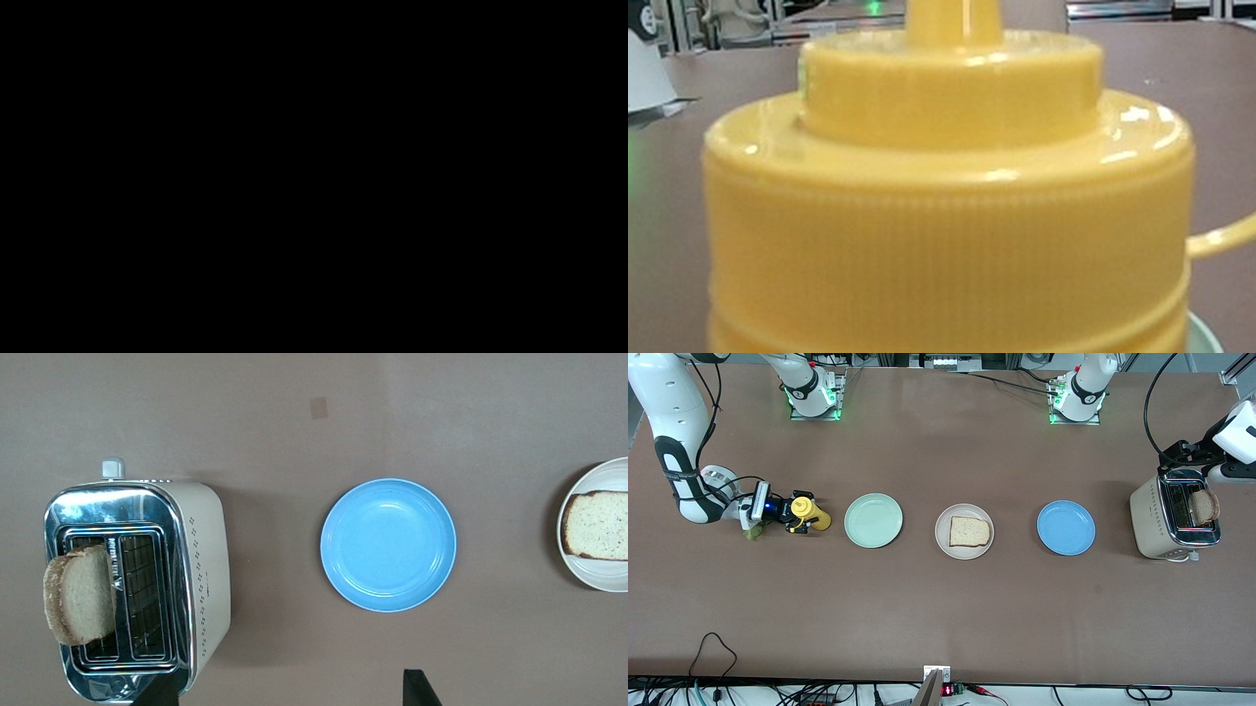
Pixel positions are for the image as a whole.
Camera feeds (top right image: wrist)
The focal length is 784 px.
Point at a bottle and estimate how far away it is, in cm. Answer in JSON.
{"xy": [952, 327], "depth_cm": 7.6}
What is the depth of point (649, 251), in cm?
53.6
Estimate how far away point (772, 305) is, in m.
0.08
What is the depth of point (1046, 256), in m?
0.08
